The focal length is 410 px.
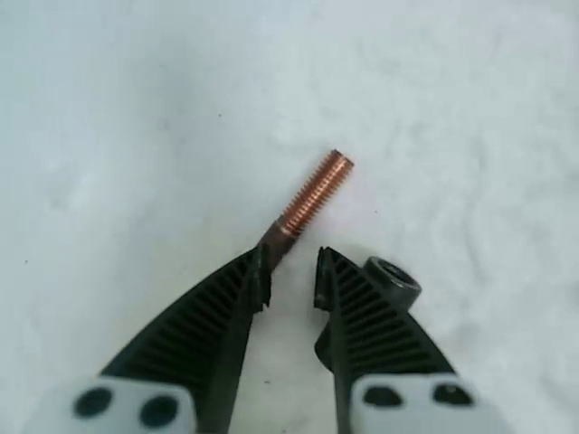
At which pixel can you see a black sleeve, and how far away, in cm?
(393,276), 11.0 cm

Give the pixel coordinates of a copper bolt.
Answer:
[314, 198]

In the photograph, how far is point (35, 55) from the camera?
177 millimetres

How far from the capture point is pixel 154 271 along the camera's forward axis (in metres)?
0.152

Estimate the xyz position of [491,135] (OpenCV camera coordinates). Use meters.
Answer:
(0.050, -0.021, 0.106)

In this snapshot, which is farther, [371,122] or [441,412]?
[371,122]

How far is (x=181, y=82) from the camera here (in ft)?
0.477

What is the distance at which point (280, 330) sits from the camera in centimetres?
13.1

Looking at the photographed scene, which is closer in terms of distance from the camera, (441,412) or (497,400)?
(441,412)

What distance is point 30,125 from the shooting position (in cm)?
17.9

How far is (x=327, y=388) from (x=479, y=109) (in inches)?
3.57

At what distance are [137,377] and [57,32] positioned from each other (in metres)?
0.158

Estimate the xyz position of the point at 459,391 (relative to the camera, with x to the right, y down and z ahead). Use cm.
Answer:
(3.0, 3.3, 7.7)

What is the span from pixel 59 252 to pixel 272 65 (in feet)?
0.395

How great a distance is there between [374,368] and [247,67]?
10.0cm

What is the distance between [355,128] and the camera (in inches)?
4.72

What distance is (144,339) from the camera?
3.59 inches

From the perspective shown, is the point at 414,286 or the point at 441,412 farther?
the point at 414,286

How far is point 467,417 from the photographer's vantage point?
71mm
